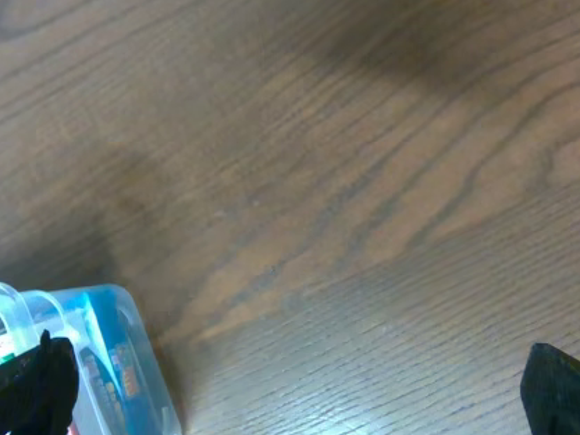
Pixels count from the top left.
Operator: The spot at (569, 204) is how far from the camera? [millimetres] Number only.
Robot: 225
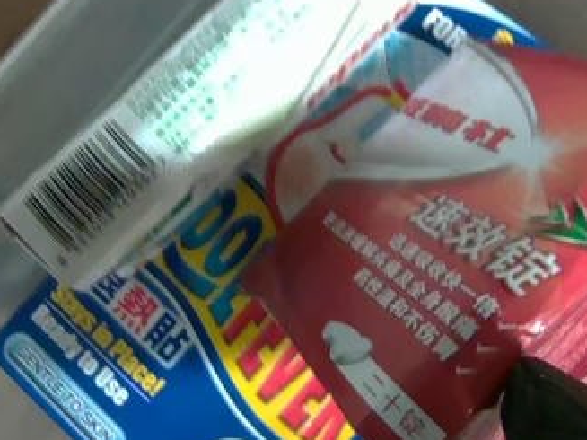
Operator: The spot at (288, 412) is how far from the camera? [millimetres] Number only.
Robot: 165
